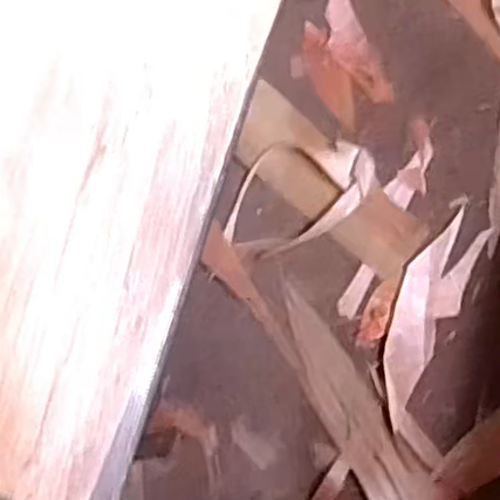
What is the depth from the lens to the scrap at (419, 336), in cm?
117.7
